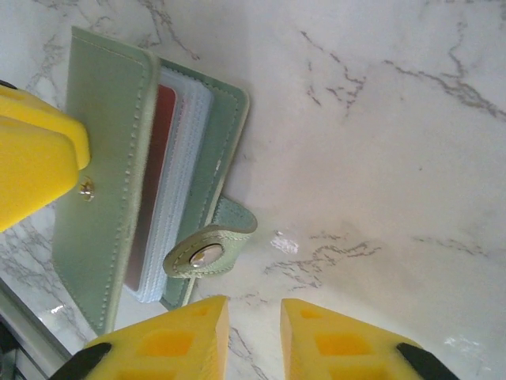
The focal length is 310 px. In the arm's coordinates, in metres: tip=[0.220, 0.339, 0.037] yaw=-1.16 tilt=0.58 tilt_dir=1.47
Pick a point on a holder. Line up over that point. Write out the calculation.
Holder: pixel (103, 182)
Where the gripper would land: (289, 280)
Error right in the image ≈ -0.054 m
Error up in the image ≈ 0.037 m
Image right, in the arm's axes = (cos(yaw), sin(yaw)) = (cos(-1.16), sin(-1.16)) = (0.399, -0.917)
Image up, in the arm's axes = (-sin(yaw), cos(yaw)) = (0.917, 0.399)
Move = error right × image right + error up × image up = -0.054 × (0.399, -0.917) + 0.037 × (0.917, 0.399) = (0.012, 0.064) m
Target = tip + move = (0.220, 0.339) + (0.012, 0.064) = (0.232, 0.403) m
Length of the move = √(0.012² + 0.064²) = 0.065 m
Already lined up (within 0.02 m)? 0.065 ≥ 0.02, so no
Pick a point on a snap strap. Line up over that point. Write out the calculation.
Snap strap: pixel (209, 252)
Where the gripper would land: (289, 280)
Error right in the image ≈ -0.019 m
Error up in the image ≈ 0.014 m
Image right, in the arm's axes = (cos(yaw), sin(yaw)) = (cos(-1.16), sin(-1.16)) = (0.399, -0.917)
Image up, in the arm's axes = (-sin(yaw), cos(yaw)) = (0.917, 0.399)
Move = error right × image right + error up × image up = -0.019 × (0.399, -0.917) + 0.014 × (0.917, 0.399) = (0.005, 0.023) m
Target = tip + move = (0.220, 0.339) + (0.005, 0.023) = (0.225, 0.362) m
Length of the move = √(0.005² + 0.023²) = 0.024 m
Already lined up (within 0.02 m)? 0.024 ≥ 0.02, so no
